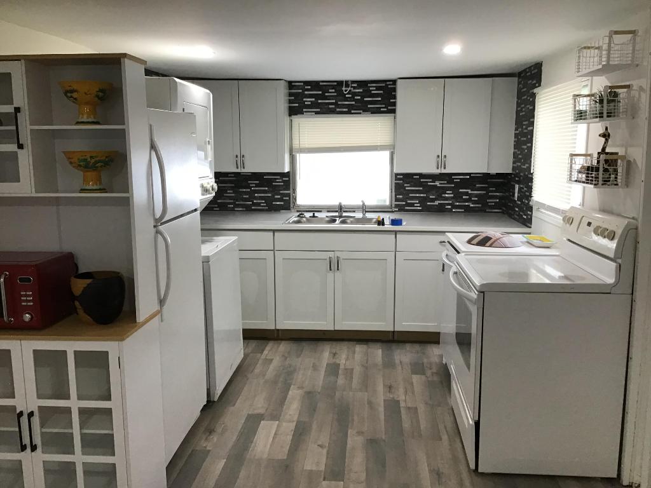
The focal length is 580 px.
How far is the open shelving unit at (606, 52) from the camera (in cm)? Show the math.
Opposite edges: (576, 52), (636, 52)
True size ≈ 29.3 cm
Size in pixels = 636 - 576 = 60 px
Depth = focal length × true size / size in pixels = 580 × 29.3 / 60 = 283.2 cm
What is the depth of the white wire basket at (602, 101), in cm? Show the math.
Opposite edges: (571, 100), (631, 94)
True size ≈ 29.8 cm
Size in pixels = √((631 - 571)² + (100 - 94)²) = 60 px
Depth = focal length × true size / size in pixels = 580 × 29.8 / 60 = 288.1 cm
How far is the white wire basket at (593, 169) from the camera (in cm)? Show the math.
Opposite edges: (567, 169), (626, 169)
True size ≈ 29.4 cm
Size in pixels = 626 - 567 = 59 px
Depth = focal length × true size / size in pixels = 580 × 29.4 / 59 = 289.0 cm
